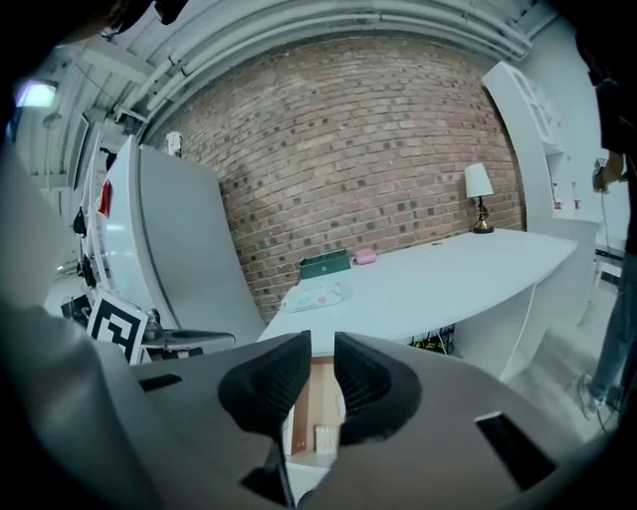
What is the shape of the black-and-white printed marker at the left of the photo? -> The marker is square.
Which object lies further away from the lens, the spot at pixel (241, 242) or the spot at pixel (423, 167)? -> the spot at pixel (241, 242)
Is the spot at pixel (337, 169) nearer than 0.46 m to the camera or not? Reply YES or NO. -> NO
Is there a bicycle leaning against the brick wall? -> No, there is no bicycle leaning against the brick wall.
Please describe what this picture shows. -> The picture shows a wide-angle view past a gripper's dark jaws of a room with a brick wall, a long white table holding a lamp and a few small items, and a person partly visible at the right edge.
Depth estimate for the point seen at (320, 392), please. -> ~0.382 m
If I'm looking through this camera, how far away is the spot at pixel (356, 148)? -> ~0.737 m
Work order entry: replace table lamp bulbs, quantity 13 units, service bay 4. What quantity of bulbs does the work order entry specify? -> 13 units
